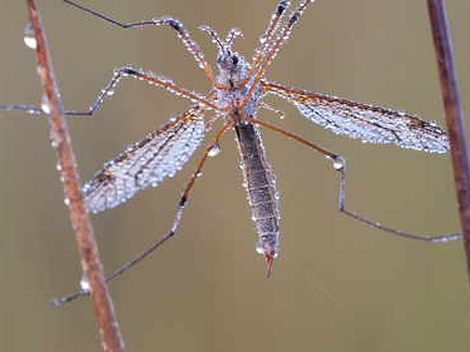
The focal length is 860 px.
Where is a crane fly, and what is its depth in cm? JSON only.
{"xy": [242, 114], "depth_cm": 8.3}
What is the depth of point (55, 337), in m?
0.096
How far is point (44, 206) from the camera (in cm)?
9.8
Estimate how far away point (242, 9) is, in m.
0.099
